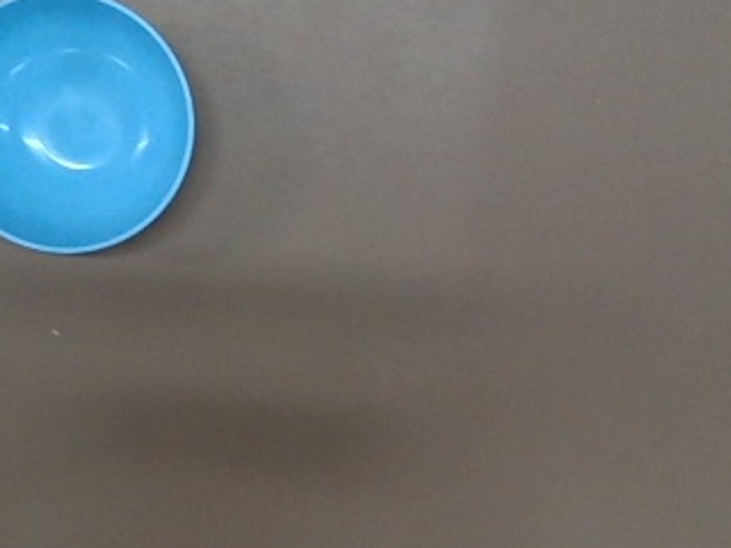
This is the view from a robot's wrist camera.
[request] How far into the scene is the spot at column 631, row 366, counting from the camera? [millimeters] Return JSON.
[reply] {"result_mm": 559}
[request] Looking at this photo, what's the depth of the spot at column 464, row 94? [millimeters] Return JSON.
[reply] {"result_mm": 520}
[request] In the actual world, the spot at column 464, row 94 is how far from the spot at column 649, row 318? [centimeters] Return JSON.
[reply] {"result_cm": 17.9}
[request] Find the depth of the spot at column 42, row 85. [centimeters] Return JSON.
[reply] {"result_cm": 47.7}
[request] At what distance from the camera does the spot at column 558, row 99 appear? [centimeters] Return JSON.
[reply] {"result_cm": 52.6}
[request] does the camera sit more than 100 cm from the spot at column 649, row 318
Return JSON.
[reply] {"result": false}
